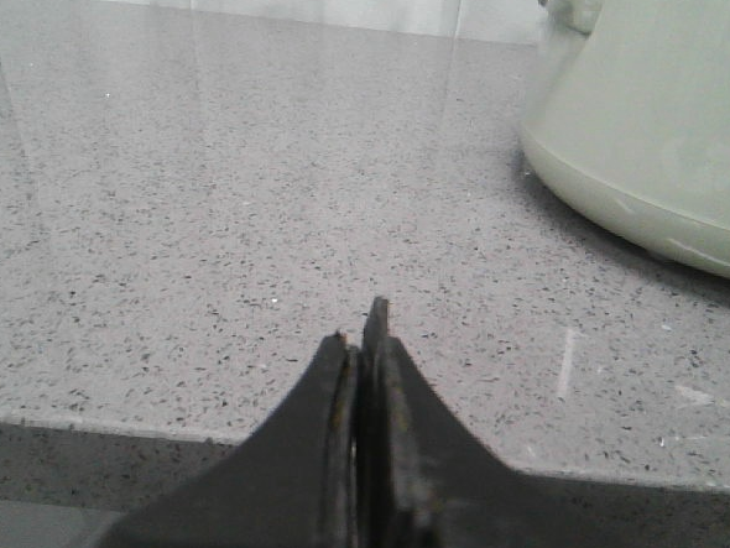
nearer the camera, the spot at pixel x=485, y=177 or the spot at pixel x=21, y=478 - the spot at pixel x=21, y=478
the spot at pixel x=689, y=532 camera range - 19.1 centimetres
the spot at pixel x=213, y=16 depth estimate - 71.6 centimetres
viewer distance to the spot at pixel x=20, y=108 - 40.5 centimetres
measured depth of the spot at pixel x=622, y=450 - 19.4 centimetres
viewer distance to the spot at pixel x=173, y=497 - 6.4 centimetres
the spot at pixel x=213, y=16 → the spot at pixel x=622, y=450 length - 68.8 centimetres
